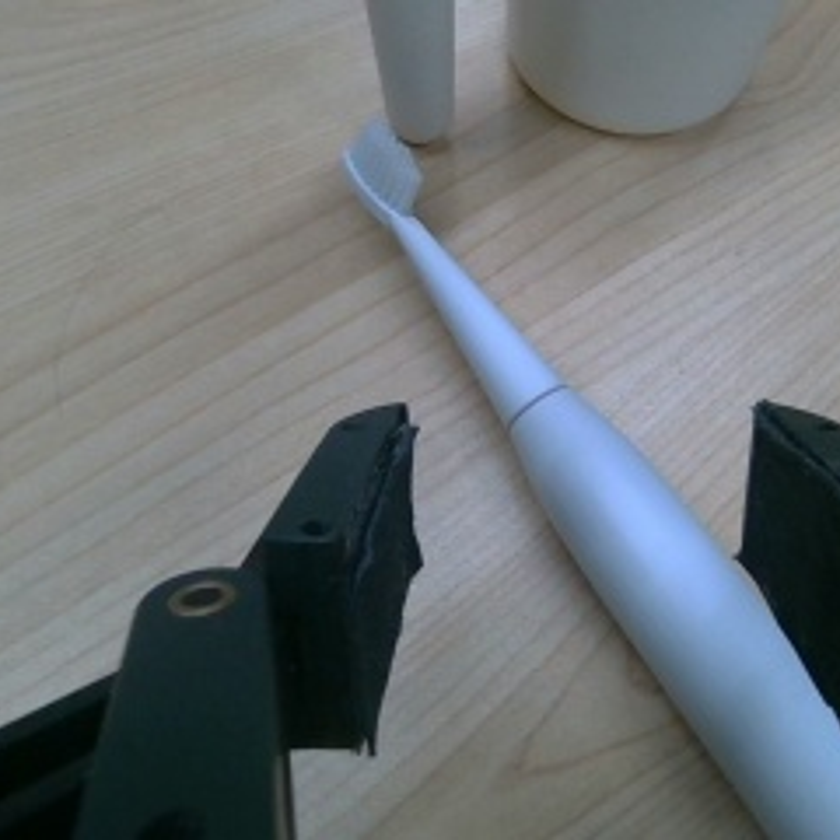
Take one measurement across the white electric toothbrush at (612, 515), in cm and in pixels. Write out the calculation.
True size ≈ 2.3 cm
Opposite edges: (567, 551), (658, 480)
Apparent size = √((658 - 567)² + (551 - 480)²) = 115 px
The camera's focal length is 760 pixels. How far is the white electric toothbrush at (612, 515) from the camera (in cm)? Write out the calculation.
Distance = focal length · true size / apparent size = 760 · 2.3 / 115 = 15.2 cm
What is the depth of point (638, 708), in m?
0.149
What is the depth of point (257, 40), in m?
0.211
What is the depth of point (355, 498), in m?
0.077
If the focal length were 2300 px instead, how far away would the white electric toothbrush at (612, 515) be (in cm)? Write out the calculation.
Distance = focal length · true size / apparent size = 2300 · 2.3 / 115 = 46.0 cm
